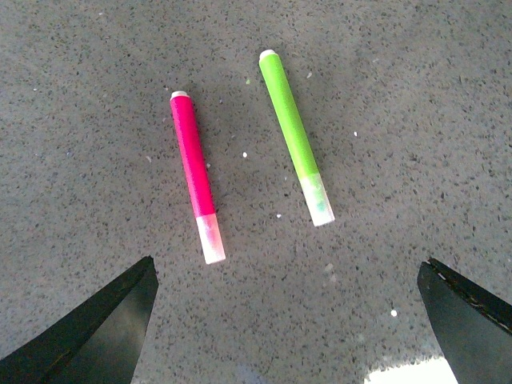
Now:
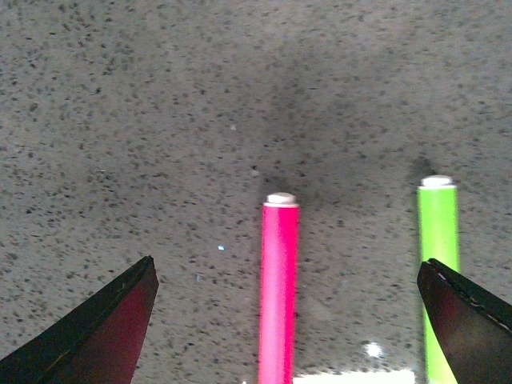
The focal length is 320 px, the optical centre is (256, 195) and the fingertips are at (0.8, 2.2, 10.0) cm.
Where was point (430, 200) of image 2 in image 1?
[264, 67]
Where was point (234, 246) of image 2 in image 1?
[164, 134]
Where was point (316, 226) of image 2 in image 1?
[207, 108]
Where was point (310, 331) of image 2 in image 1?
[219, 172]
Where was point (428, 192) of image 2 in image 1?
[262, 61]
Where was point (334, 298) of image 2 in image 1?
[229, 148]
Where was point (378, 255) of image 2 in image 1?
[249, 114]
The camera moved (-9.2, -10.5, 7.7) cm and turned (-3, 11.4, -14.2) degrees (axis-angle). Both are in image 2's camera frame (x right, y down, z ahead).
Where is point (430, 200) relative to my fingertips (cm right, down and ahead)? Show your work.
Match in image 1: (264, 67)
Lens distortion: small
Without the rotation = (264, 67) rotated by (3, -11.4, 14.2) degrees = (234, 45)
Parallax in x = 234 - 430 = -196 px
Pixels from centre = 234 - 256 = -22 px
Depth = (focal length · move right - pixels from centre · move ahead) / parallax = (320 · (-9.2) - (-22) · 7.7) / (-196) = (-2944 - (-169.4)) / (-196) = -2774.6 / (-196) = 14.2 cm
Right of the camera = (x - centre x) · depth / focal length = (430 - 256) · 14.2 / 320 = 7.7 cm
Down from the camera = (y - centre y) · depth / focal length = (200 - 195) · 14.2 / 320 = 0.2 cm
From the fingertips = (right, down, depth) - fingertips = (7.7, 0.2, 14.2) - (0.8, 2.2, 10.0) = (6.9, -2.0, 4.2) cm
Would closing now pinch that exact spot? no
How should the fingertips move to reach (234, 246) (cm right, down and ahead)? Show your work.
Match in image 1: (164, 134)
Lens distortion: small
Without the rotation = (164, 134) rotated by (3, -11.4, 14.2) degrees = (111, 80)
Parallax in y = 80 - 246 = -166 px
Pixels from centre = 80 - 195 = -115 px
Depth = (focal length · move down - pixels from centre · move ahead) / parallax = (320 · (-10.5) - (-115) · 7.7) / (-166) = (-3360 - (-885.5)) / (-166) = -2474.5 / (-166) = 14.9 cm
Right of the camera = (x - centre x) · depth / focal length = (234 - 256) · 14.9 / 320 = -1.0 cm
Down from the camera = (y - centre y) · depth / focal length = (246 - 195) · 14.9 / 320 = 2.4 cm
From the fingertips = (right, down, depth) - fingertips = (-1.0, 2.4, 14.9) - (0.8, 2.2, 10.0) = (-1.8, 0.2, 4.9) cm
Would closing now pinch that exact spot? no
